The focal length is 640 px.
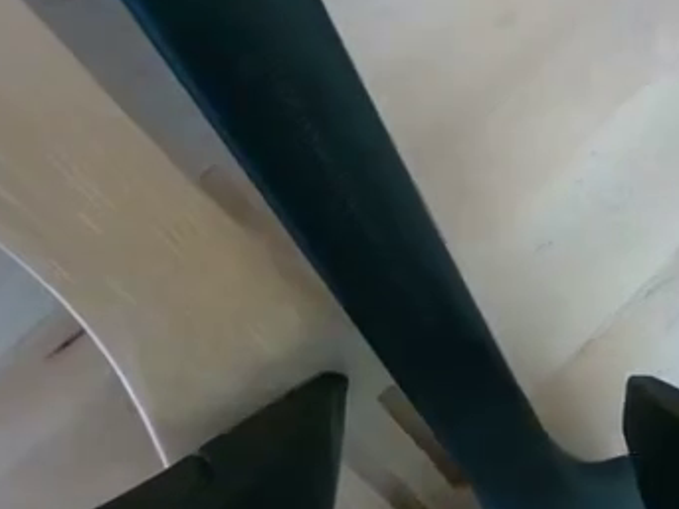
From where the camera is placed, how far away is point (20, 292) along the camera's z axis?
2.81 inches

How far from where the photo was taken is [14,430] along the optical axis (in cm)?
7.5

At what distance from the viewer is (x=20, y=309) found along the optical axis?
7.2 centimetres

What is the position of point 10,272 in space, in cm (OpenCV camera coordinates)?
(-3.3, 0.2, 7.1)

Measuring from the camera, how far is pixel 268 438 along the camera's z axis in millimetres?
80

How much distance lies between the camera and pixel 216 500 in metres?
0.07

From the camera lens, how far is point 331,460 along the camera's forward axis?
9.6cm

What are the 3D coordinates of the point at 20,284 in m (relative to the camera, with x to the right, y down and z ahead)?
(-0.033, 0.003, 0.071)

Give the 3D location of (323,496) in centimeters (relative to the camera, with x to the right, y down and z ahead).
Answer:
(-0.2, 3.5, 9.2)

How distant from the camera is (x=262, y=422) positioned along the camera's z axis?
8.5cm

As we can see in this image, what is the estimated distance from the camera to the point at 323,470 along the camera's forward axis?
0.09 meters

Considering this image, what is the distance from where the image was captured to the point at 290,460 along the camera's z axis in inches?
3.11
